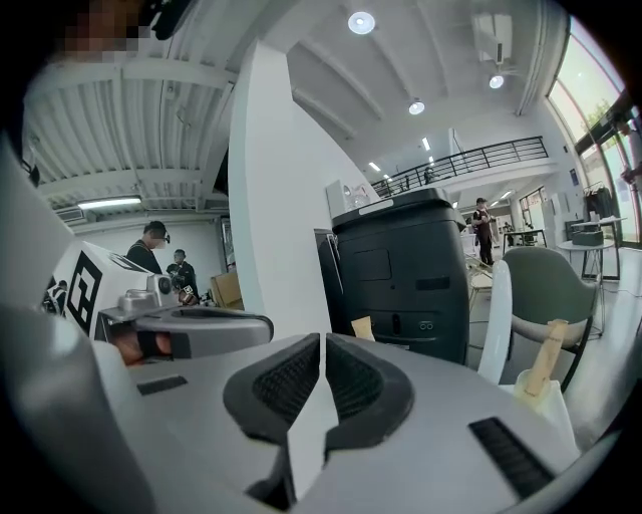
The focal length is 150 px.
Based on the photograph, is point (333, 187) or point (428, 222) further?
point (333, 187)

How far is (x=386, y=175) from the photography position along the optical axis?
18.036ft

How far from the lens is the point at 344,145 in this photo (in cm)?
463.3

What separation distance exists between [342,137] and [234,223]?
563.5 cm

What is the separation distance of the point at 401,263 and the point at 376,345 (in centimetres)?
51.2

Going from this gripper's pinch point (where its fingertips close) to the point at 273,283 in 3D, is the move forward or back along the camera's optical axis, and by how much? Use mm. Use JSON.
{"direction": "forward", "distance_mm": 306}

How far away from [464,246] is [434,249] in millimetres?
214

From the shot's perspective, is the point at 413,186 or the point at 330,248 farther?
the point at 413,186

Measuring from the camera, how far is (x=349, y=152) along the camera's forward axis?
4.89 metres

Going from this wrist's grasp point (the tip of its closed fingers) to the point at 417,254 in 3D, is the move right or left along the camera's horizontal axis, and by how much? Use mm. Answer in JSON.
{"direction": "right", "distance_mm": 340}

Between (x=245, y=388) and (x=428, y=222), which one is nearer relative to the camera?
(x=245, y=388)

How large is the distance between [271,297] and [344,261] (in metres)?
0.38

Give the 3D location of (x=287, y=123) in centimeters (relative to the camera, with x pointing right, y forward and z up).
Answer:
(-15.1, 50.7, 56.2)

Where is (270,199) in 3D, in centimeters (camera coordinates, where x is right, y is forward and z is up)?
(-16.0, 43.0, 17.7)

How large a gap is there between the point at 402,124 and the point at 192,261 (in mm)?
7061

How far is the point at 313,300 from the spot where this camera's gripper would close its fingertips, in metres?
0.42

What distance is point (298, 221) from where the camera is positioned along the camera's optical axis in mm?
502

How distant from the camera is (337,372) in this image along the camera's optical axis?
84 millimetres

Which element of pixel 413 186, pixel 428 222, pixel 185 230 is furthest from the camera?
pixel 413 186

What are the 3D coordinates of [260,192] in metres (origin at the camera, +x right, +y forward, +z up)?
(-0.185, 0.408, 0.193)

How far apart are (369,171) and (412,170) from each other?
1.65m

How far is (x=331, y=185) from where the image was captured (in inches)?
80.63

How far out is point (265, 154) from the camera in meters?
0.42

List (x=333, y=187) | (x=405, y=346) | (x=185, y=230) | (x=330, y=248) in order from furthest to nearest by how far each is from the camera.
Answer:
(x=185, y=230) > (x=333, y=187) > (x=330, y=248) > (x=405, y=346)

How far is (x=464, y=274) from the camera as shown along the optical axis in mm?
433

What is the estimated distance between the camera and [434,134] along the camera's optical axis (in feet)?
11.71

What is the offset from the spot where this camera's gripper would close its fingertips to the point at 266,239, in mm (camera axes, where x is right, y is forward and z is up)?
(-154, 305, 105)
